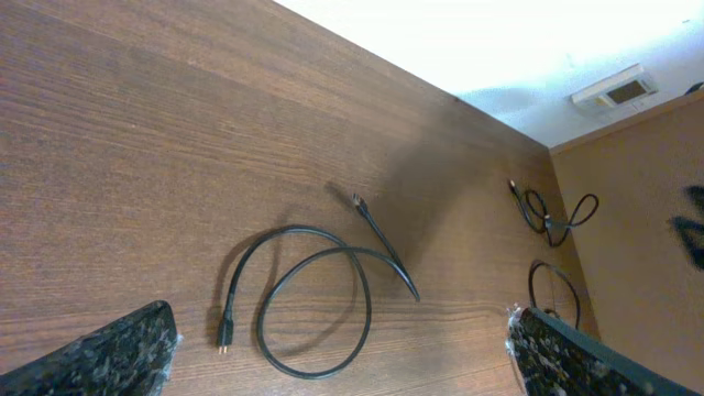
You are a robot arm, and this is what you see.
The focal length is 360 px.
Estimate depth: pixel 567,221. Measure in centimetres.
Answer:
91.4 cm
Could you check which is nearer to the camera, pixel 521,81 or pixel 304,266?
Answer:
pixel 304,266
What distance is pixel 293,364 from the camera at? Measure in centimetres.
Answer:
34.0 cm
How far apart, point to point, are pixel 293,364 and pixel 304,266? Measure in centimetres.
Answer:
9.6 cm
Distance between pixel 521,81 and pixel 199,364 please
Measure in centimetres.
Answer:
70.4 cm
